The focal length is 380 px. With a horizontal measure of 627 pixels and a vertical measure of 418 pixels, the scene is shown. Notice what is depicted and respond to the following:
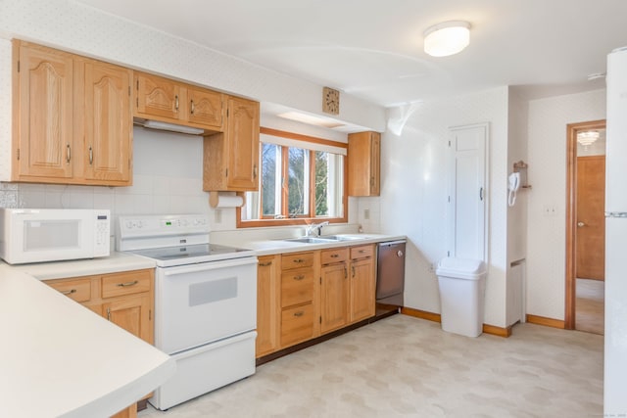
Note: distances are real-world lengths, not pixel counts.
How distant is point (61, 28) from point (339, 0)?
61.9 inches

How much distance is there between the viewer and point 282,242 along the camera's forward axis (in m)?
3.54

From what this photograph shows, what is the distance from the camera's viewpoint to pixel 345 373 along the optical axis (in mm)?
2801

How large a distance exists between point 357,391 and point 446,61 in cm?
256

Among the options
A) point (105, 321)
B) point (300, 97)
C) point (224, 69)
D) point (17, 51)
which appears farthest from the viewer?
point (300, 97)

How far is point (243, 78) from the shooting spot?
3.03 meters

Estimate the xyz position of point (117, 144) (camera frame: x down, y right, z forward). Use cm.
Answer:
(-41, -125, 243)

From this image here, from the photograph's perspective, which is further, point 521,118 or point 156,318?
point 521,118

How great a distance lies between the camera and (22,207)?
2.33 m

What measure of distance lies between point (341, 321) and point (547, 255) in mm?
2315

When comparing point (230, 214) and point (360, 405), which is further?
point (230, 214)

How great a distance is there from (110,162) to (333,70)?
6.24 feet

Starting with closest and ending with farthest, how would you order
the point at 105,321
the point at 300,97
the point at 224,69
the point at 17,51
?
1. the point at 105,321
2. the point at 17,51
3. the point at 224,69
4. the point at 300,97

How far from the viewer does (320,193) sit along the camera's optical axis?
4.51 meters

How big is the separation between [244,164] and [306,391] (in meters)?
1.76

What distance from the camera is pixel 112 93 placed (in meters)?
2.39

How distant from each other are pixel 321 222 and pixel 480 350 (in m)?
1.99

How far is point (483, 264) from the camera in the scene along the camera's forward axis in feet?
12.2

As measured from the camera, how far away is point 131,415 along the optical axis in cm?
118

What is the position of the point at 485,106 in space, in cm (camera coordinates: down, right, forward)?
(-102, 170, 379)

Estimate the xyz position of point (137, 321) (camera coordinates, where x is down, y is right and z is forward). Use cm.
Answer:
(66, -102, 222)

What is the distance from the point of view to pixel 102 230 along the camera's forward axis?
226cm
